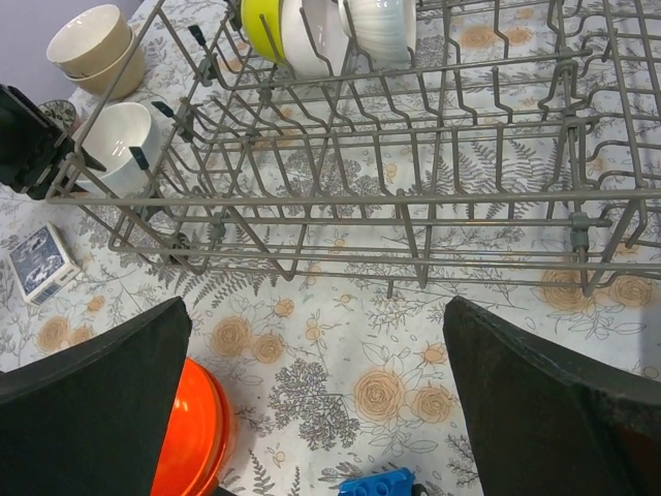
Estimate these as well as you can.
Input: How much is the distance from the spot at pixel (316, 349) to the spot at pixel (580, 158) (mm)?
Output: Around 288 millimeters.
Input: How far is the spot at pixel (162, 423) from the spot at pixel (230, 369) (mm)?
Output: About 282 millimeters, straight-line.
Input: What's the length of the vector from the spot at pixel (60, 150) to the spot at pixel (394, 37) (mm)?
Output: 347 millimeters or so.
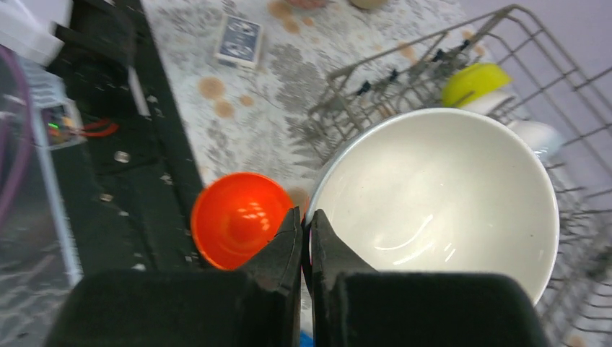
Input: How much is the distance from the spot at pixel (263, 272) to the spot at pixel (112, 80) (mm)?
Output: Around 338 millimeters.
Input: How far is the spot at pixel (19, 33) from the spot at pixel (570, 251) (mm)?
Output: About 851 millimeters, straight-line.
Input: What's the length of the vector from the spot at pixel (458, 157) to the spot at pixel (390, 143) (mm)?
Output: 37 millimeters or so.
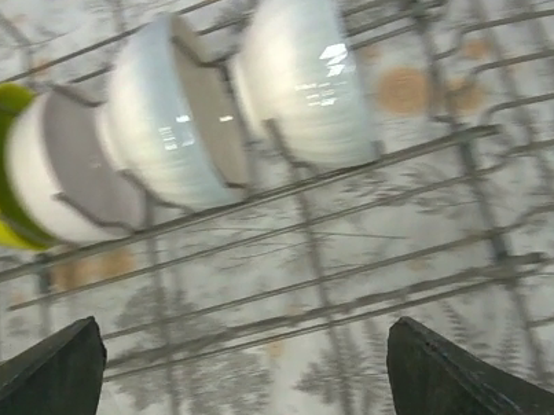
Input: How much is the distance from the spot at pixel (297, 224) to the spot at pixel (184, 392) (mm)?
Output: Around 143 millimeters.
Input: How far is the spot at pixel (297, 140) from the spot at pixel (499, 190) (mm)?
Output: About 157 millimeters, straight-line.
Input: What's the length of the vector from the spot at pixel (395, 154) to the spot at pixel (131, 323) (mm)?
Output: 228 millimeters or so.
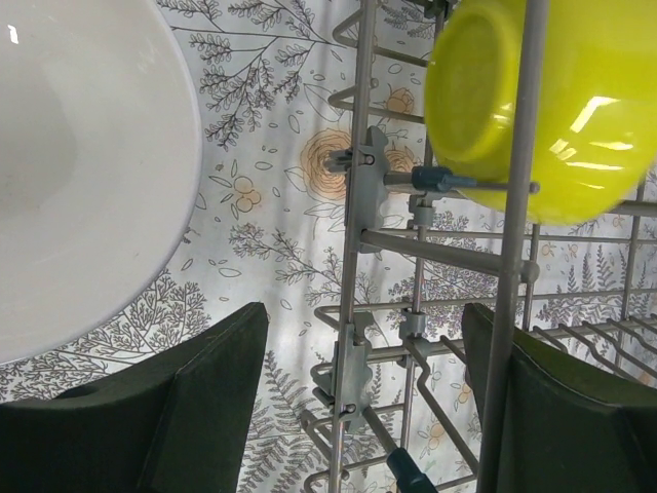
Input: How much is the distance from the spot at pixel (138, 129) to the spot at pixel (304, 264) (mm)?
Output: Around 119 millimeters.
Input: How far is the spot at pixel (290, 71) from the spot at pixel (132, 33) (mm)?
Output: About 111 millimeters, straight-line.
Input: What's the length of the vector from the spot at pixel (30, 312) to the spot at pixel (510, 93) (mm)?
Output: 160 millimeters or so.
